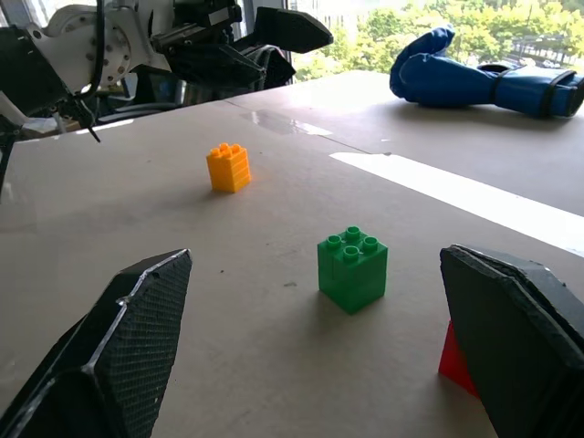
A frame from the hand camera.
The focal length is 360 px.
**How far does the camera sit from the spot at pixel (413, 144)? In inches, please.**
18.0 in.

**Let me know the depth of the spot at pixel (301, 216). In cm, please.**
32.8 cm.

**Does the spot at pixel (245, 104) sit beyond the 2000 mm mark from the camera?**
No.

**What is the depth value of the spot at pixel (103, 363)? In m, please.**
0.059 m.

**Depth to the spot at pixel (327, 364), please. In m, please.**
0.195 m.

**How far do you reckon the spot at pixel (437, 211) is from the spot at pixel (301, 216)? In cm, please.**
11.9 cm.

